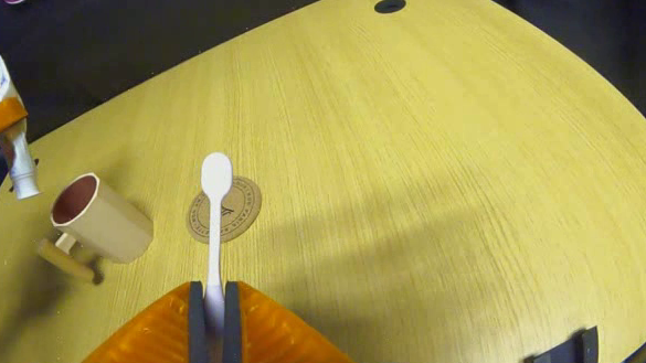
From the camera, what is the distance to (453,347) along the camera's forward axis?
8.31 inches

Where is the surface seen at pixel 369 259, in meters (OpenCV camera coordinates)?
(0.041, 0.071, 0.282)

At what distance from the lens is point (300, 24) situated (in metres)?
0.574

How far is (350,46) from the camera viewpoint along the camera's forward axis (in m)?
0.480

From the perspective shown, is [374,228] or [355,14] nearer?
[374,228]

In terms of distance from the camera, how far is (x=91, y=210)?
295 millimetres

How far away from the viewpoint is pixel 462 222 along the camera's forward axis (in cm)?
27.1

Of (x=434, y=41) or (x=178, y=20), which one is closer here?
(x=434, y=41)

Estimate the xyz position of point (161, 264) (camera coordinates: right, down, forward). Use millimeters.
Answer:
(-165, 106, 344)

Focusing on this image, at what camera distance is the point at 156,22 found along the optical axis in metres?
0.535

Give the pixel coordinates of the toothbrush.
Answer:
[214,223]

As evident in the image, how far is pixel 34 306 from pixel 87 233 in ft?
0.708

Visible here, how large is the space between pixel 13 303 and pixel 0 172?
59.5 centimetres

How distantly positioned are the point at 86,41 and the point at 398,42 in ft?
1.833

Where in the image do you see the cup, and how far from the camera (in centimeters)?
[101,223], 30.8 centimeters

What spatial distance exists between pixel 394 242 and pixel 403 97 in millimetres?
187

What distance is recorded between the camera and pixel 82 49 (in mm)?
517

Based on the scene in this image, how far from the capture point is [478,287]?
0.764ft

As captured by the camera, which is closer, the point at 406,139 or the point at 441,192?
the point at 441,192
